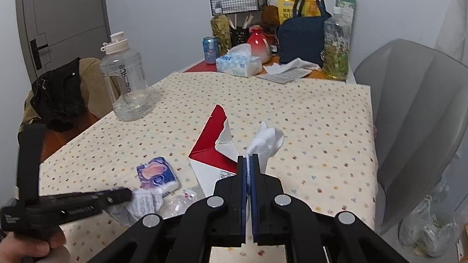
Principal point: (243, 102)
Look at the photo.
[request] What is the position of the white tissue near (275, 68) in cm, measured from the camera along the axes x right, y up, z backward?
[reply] [11.0, 13.8, -72.9]
